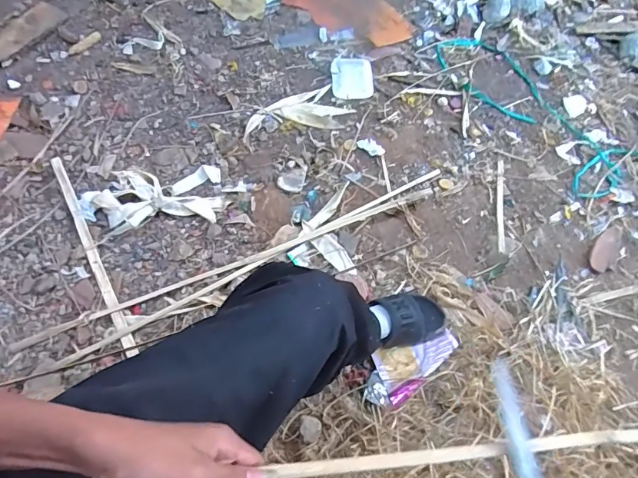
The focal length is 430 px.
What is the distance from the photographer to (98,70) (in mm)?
1351

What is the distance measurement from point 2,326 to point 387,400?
826 millimetres

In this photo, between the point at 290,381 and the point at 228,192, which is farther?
the point at 228,192

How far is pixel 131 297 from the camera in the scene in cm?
94.8

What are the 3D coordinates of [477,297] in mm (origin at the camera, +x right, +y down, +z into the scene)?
(352, 129, 954)

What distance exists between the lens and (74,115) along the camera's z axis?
1252 millimetres

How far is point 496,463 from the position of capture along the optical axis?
738 millimetres

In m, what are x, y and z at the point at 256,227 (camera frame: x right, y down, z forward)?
(-0.152, -0.027, 1.045)

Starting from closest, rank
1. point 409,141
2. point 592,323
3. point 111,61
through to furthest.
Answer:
point 592,323 < point 409,141 < point 111,61

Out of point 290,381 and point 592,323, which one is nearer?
point 290,381

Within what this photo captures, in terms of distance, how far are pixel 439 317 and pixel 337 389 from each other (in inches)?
10.17

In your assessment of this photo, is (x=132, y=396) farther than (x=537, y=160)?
No

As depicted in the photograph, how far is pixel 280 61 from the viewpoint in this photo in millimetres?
1375

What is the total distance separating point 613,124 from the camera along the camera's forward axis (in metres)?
1.220

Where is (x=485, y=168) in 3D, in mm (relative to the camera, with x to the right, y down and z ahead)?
(449, -190, 1161)

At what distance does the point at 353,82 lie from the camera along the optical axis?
4.279 ft

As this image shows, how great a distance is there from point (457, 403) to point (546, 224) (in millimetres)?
527

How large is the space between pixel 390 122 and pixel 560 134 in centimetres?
48.2

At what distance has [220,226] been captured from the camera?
1051mm

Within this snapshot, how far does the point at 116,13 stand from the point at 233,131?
0.720m

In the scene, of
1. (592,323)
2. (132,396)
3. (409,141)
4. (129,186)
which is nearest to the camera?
(132,396)

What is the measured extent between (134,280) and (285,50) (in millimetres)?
886

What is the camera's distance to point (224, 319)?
433 mm
